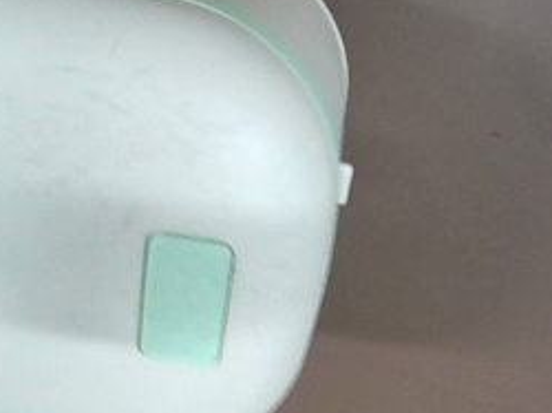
Between the lid seen at x=18, y=191 and the button seen at x=188, y=299, the distance is 0.06 meters.
The range from the camera to the button seen at x=188, y=299 is 0.25 meters.
Relative to the camera, the lid seen at x=18, y=191 sits at a depth of 0.24 meters.
